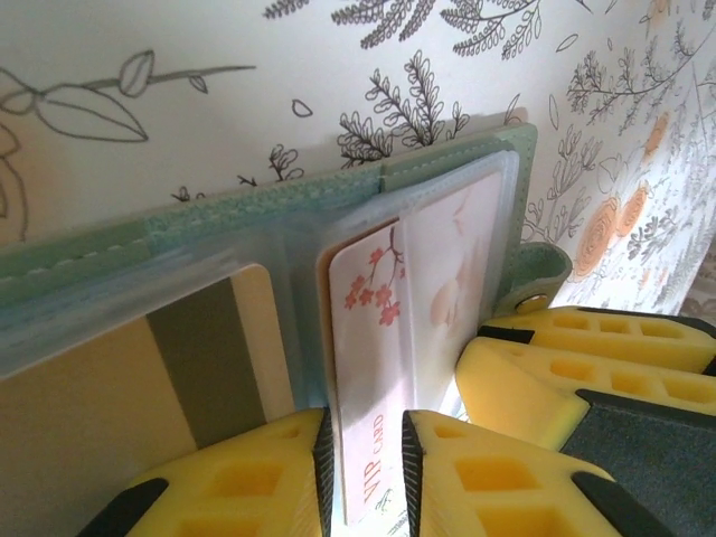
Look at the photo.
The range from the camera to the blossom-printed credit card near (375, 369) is 9.3 centimetres.
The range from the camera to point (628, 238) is 23.4 centimetres.
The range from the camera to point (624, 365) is 10.4 centimetres.
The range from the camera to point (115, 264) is 5.9 centimetres.
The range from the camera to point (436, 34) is 8.5 centimetres.
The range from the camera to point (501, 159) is 10.8 centimetres.
